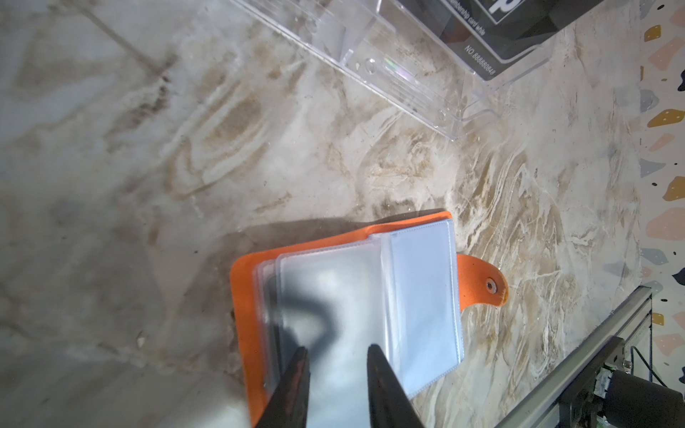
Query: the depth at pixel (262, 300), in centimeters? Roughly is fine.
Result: 9 cm
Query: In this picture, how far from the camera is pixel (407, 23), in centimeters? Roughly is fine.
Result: 15 cm
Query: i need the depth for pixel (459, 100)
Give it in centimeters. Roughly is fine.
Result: 18 cm
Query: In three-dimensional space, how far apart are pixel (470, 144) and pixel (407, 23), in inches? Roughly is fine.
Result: 4 in
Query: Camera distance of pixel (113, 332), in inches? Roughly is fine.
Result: 3 in
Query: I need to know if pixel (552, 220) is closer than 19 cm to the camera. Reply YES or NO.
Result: NO
